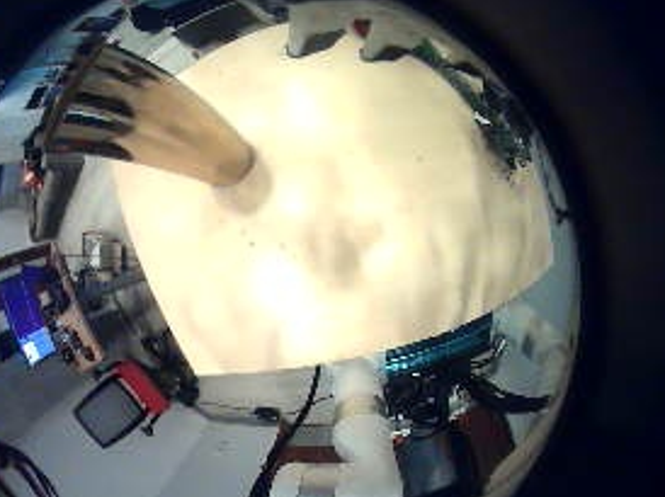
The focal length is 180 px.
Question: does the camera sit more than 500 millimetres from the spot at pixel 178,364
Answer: yes

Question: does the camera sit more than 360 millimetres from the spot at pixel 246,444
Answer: yes

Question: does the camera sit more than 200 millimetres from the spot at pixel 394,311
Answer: yes

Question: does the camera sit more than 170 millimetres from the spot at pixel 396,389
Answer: yes

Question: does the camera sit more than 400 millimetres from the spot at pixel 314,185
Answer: no

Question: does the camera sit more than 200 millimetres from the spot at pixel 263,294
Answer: yes

